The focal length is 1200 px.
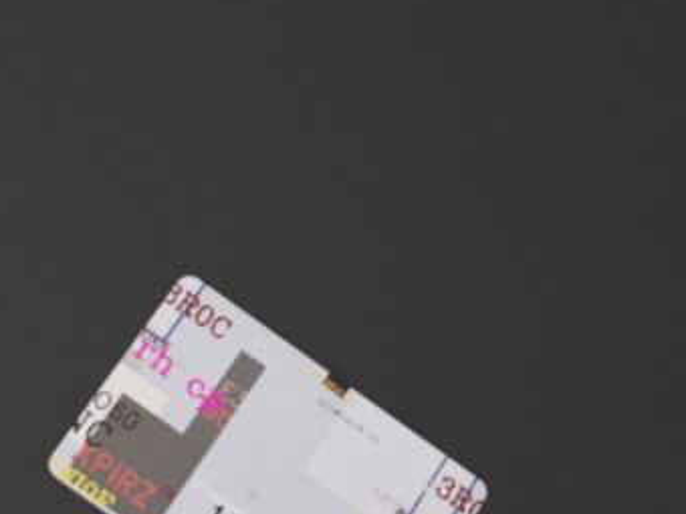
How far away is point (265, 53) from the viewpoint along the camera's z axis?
0.285 metres

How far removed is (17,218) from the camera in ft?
0.873

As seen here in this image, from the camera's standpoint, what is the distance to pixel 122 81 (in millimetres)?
276

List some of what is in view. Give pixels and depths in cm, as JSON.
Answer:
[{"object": "card", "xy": [267, 472], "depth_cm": 26.7}]

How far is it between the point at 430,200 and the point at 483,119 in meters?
0.025

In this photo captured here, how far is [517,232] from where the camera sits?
0.290 m

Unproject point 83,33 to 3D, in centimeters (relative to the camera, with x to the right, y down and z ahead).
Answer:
(-6.0, -5.2, 27.6)

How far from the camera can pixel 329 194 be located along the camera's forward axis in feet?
0.926

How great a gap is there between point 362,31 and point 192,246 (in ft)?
0.222

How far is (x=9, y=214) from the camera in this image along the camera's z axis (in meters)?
0.266

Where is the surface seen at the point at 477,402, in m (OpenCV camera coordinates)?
(0.031, 0.034, 0.281)

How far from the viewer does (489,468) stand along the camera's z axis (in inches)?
10.98

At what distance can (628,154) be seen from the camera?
0.300 metres
